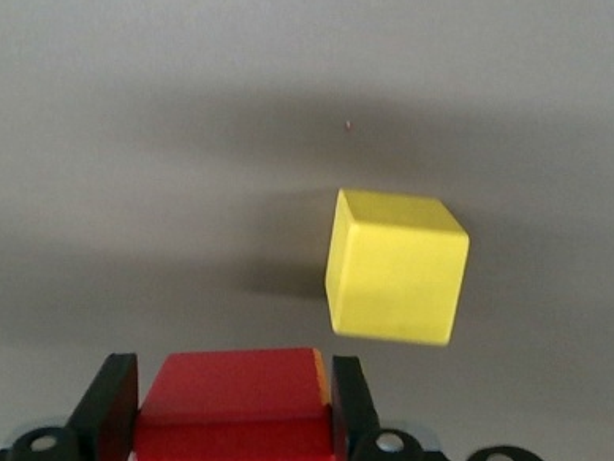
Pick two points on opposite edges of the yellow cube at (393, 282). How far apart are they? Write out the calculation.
Physical size ≈ 6.6 cm
Opposite edges: (387, 339), (404, 195)
Apparent size = √((404 - 387)² + (339 - 195)²) = 145 px
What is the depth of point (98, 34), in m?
0.273
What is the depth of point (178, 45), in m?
0.275
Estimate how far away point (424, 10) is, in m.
0.272
